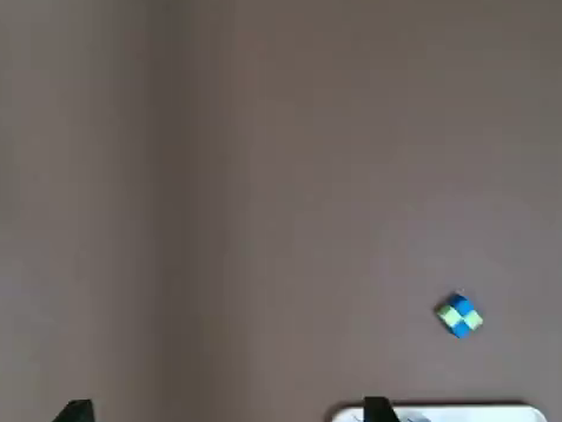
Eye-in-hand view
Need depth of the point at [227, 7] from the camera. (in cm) Depth: 59.4 cm.
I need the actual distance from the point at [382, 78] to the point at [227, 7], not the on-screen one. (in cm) Approximately 21.8 cm.
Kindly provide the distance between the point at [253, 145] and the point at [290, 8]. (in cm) Somewhere around 17.9 cm.
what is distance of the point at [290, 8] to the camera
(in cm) It's roughly 60.0 cm from the lens.
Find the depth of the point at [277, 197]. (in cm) 60.6 cm, roughly.
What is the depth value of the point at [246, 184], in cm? Roughly 60.3 cm from the viewpoint.
